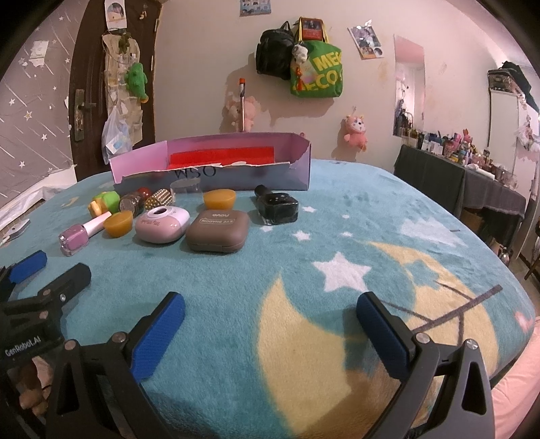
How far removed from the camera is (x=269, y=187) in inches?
11.13

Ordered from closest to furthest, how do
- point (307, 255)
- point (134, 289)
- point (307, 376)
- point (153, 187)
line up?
point (307, 376), point (134, 289), point (307, 255), point (153, 187)

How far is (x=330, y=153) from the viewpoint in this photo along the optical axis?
1353 mm

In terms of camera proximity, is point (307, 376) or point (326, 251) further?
point (326, 251)

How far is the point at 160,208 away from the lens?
0.581 feet

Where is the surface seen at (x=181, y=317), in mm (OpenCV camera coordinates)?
(-49, 53, 97)

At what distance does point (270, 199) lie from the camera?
0.665 ft

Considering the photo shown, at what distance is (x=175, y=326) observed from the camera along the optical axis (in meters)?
0.089

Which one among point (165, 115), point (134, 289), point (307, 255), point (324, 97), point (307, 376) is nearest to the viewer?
point (307, 376)

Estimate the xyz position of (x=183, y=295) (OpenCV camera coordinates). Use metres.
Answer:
(-0.054, 0.047, 0.116)

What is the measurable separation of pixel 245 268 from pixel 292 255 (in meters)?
0.037

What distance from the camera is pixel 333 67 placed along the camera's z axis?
3.074ft

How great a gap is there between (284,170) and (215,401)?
0.826ft

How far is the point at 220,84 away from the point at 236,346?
1.473 metres

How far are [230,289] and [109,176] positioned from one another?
0.585 metres

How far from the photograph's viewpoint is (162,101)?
117.9cm

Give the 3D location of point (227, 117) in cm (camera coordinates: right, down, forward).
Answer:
(-28.3, -68.8, 125.9)

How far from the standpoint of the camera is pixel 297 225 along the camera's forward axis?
197 millimetres

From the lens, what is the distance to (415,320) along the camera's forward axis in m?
0.091

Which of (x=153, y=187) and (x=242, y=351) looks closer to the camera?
(x=242, y=351)

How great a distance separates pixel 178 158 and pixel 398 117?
1.510m

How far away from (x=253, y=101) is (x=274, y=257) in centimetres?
129.9

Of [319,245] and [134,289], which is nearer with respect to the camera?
[134,289]
